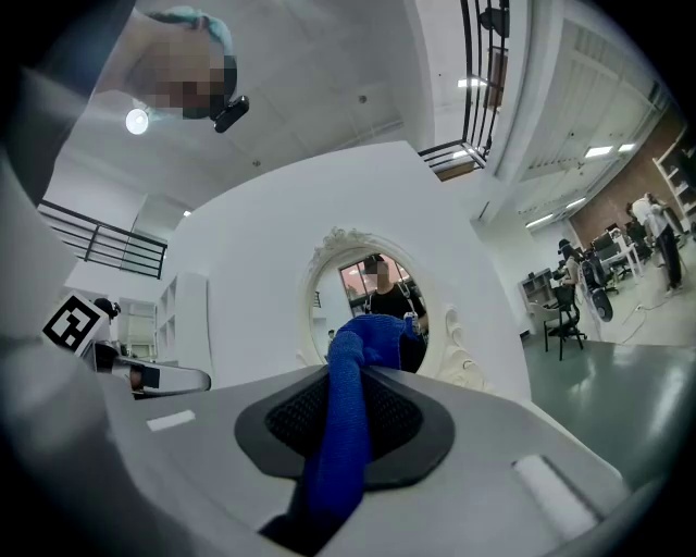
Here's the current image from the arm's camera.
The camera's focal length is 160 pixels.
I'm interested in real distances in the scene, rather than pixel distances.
- Euclidean the spot at pixel (223, 205)–the spot at pixel (265, 175): 59.9 cm
- 3D dist the spot at pixel (253, 166) to the spot at pixel (332, 205): 443.3 cm
- camera-to-spot at pixel (458, 285) distance: 48.5 cm
